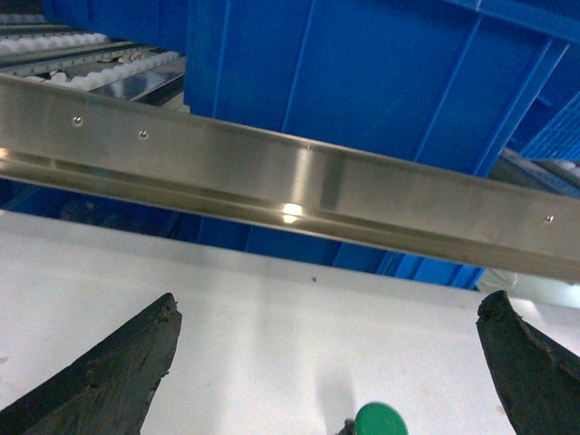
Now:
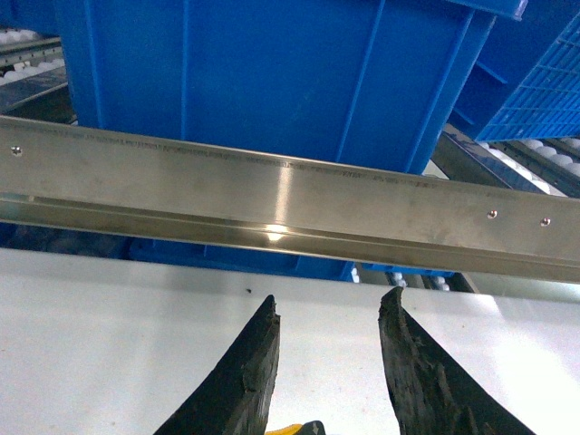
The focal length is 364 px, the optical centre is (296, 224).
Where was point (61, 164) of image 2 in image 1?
[180, 149]
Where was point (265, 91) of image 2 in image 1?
[361, 97]
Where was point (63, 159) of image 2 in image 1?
[184, 144]
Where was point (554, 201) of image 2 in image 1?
out of view
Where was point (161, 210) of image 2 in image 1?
[257, 196]
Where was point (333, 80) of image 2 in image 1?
[421, 90]
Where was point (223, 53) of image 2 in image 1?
[331, 61]
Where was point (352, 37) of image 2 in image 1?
[444, 55]
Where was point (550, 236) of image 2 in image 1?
out of view
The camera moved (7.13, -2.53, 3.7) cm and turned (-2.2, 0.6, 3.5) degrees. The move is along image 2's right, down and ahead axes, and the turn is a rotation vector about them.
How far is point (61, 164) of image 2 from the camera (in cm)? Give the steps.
Match in image 1: (180, 149)
Lens distortion: small
With the camera's turn undone = (180, 149) rotated by (2.2, -0.6, -3.5) degrees = (170, 141)
Shift in x = 170 − 61 = 109 px
Pixels from centre = 170 − 296 = -126 px
Depth = (focal length × move right − pixels from centre × move ahead) / shift = (364 × 7.13 − (-126) × 3.7) / 109 = (2595.32 − (-466.2)) / 109 = 3061.52 / 109 = 28.1 cm
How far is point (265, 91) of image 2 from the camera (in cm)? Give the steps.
Match in image 1: (361, 97)
Lens distortion: small
With the camera's turn undone = (361, 97) rotated by (2.2, -0.6, -3.5) degrees = (350, 78)
Shift in x = 350 − 265 = 85 px
Pixels from centre = 350 − 296 = 54 px
Depth = (focal length × move right − pixels from centre × move ahead) / shift = (364 × 7.13 − 54 × 3.7) / 85 = (2595.32 − 199.8) / 85 = 2395.52 / 85 = 28.2 cm
